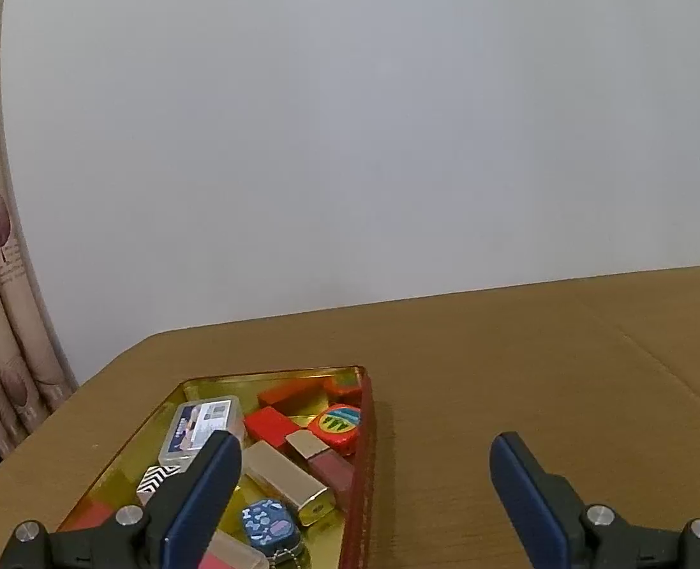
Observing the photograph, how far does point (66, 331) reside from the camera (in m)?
0.79

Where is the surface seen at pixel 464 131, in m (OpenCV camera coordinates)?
(0.163, -0.226, 0.530)

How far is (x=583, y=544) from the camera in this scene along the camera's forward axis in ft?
0.20

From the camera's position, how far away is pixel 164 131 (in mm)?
607

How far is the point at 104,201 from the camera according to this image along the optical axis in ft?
2.20

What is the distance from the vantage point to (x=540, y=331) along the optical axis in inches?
17.57

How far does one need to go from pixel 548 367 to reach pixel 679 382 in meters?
0.15

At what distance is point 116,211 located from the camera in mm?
670

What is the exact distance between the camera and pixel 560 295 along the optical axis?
0.54 metres

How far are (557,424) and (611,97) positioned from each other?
511 millimetres

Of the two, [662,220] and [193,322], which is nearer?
[662,220]

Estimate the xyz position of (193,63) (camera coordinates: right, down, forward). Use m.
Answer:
(-0.268, -0.385, 0.562)

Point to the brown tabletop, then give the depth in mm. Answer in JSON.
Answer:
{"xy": [595, 396], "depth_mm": 300}

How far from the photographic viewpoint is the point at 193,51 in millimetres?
555

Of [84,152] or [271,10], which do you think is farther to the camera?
[84,152]

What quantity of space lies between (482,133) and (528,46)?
0.555 feet

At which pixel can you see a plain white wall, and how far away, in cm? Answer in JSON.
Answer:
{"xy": [371, 140], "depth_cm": 55.8}

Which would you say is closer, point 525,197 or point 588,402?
point 588,402

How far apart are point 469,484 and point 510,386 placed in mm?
137
